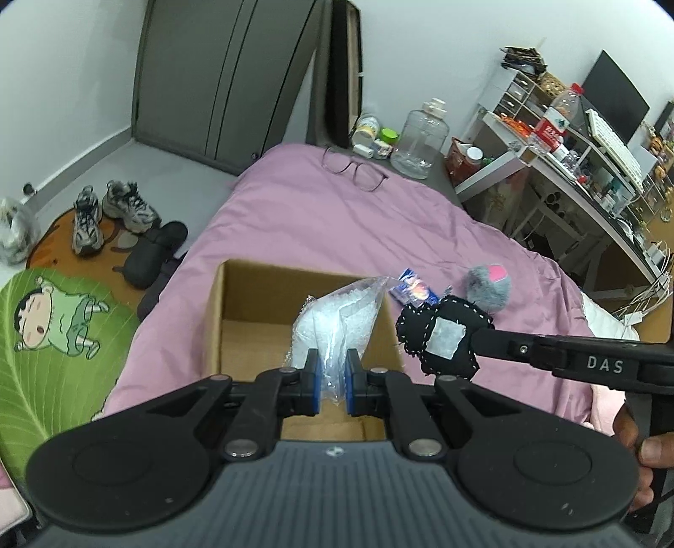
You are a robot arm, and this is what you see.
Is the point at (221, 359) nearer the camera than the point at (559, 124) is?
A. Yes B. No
A.
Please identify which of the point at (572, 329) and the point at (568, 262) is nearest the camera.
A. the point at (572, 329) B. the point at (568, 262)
A.
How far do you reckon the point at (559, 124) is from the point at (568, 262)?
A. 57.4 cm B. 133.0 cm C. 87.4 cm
C.
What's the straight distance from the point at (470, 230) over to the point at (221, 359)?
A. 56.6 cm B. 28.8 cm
A.
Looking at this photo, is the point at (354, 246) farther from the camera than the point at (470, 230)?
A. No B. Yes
A.
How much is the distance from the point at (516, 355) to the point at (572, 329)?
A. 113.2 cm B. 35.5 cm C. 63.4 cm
C.
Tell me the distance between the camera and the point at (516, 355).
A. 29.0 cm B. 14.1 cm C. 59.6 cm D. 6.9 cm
B.
